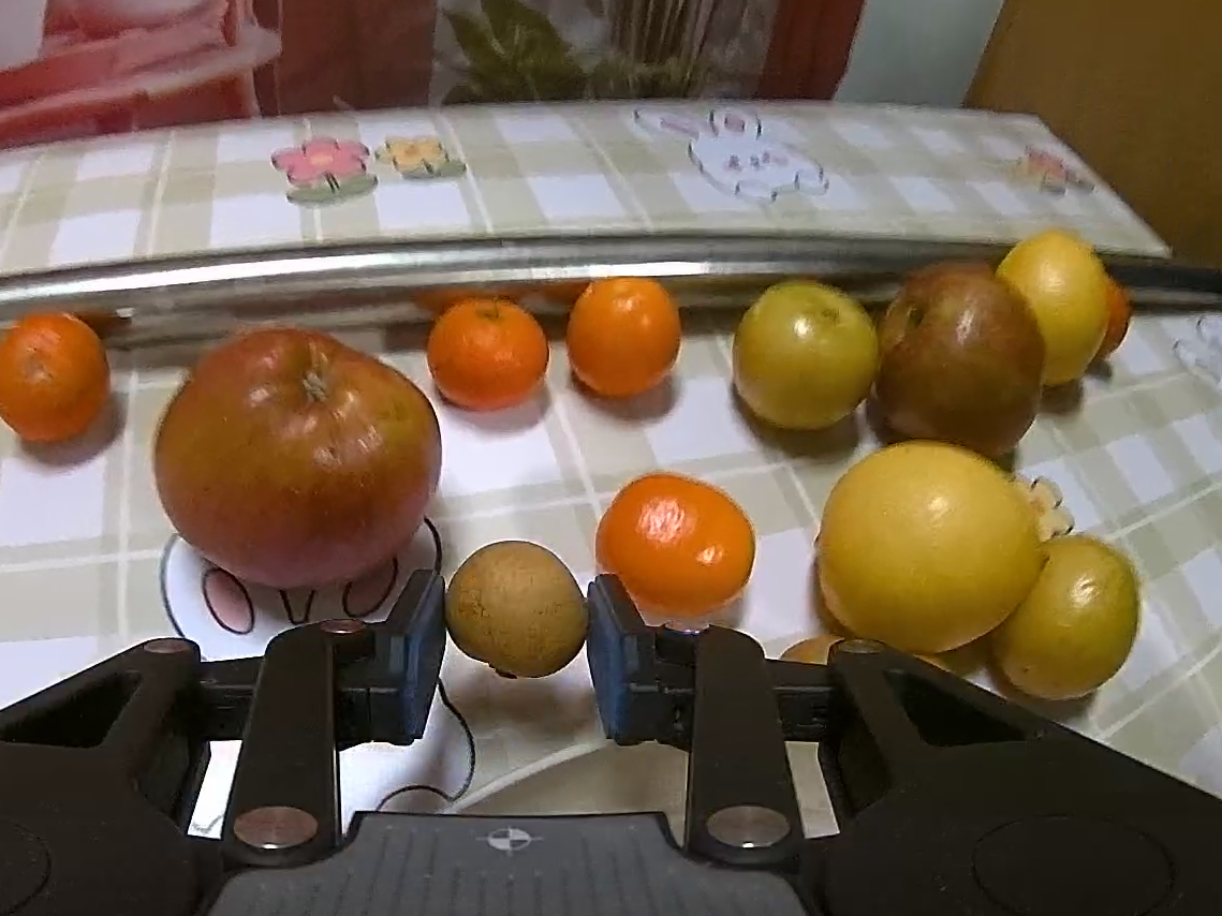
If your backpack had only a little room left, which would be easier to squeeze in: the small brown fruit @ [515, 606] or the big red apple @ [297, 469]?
The small brown fruit.
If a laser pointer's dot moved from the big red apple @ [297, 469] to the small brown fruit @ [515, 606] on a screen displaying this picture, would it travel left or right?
Right.
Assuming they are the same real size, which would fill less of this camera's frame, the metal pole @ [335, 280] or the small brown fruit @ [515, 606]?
The metal pole.
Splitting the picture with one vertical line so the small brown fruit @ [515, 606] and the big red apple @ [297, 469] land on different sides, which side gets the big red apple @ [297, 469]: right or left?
Left.
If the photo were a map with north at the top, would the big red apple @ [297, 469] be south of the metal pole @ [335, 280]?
Yes.
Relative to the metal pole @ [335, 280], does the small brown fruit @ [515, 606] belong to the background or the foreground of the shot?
The foreground.
